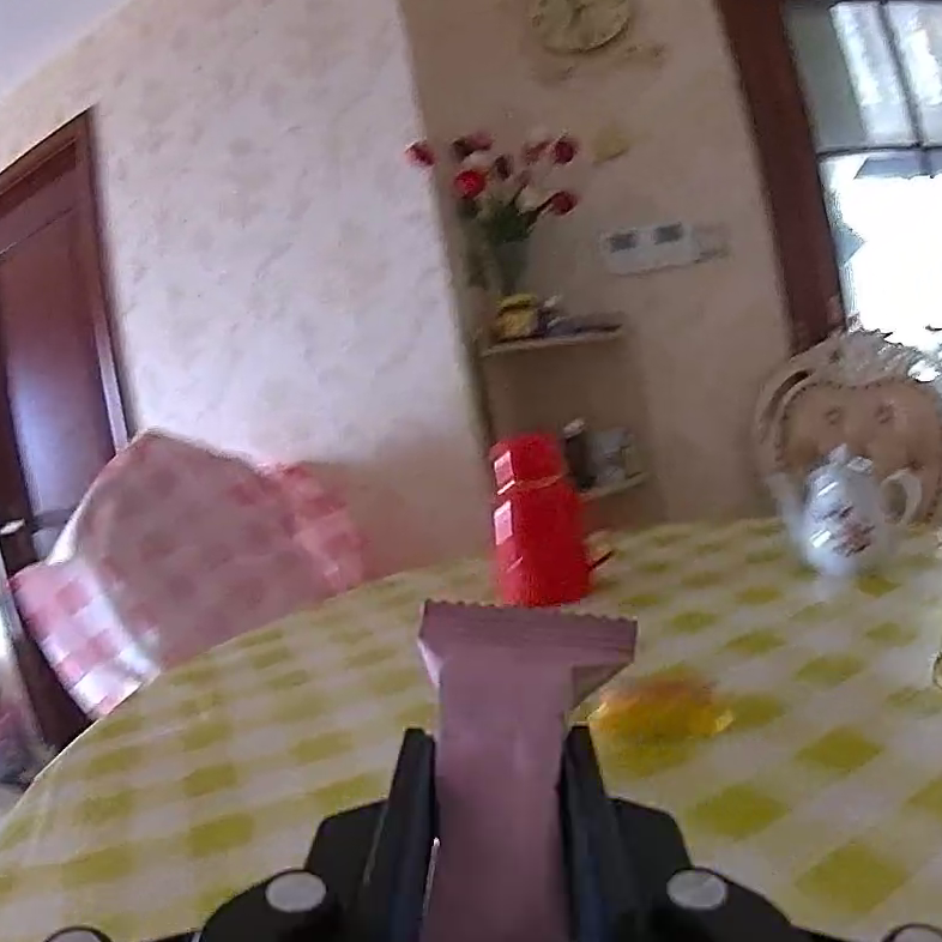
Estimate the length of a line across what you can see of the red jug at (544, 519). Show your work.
Physical size ≈ 12.7 cm
Edge pixels: (492, 525), (584, 515)
Size in pixels = √((584 - 492)² + (525 - 515)²) = 93 px
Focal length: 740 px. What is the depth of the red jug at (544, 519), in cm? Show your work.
Distance from the camera = focal length × physical size / size in pixels = 740 × 12.7 / 93 = 101.1 cm
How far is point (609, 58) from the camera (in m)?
1.57
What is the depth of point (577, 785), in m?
0.10
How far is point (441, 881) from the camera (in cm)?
9.5
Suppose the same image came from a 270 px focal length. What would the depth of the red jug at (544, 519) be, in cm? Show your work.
Distance from the camera = focal length × physical size / size in pixels = 270 × 12.7 / 93 = 36.9 cm
